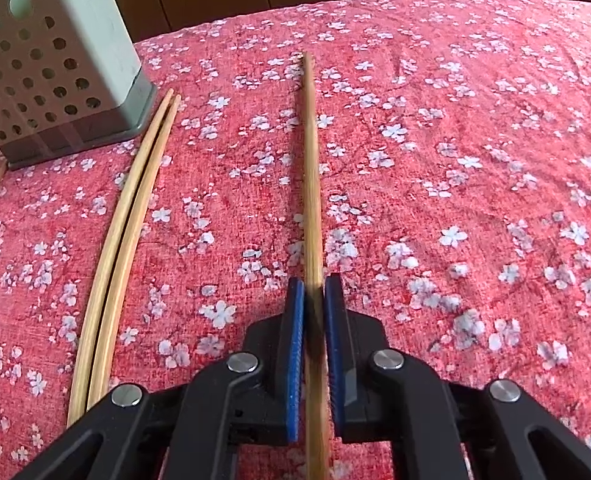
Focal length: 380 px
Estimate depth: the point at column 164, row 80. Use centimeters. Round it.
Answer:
about 25 centimeters
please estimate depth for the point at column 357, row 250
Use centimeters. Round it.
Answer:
about 14 centimeters
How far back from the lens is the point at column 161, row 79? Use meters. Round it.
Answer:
about 0.25 meters
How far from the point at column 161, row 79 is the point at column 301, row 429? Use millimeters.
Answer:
about 246 millimeters
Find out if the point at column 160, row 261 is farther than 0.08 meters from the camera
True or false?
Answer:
true
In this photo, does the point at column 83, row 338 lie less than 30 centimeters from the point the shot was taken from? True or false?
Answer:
true
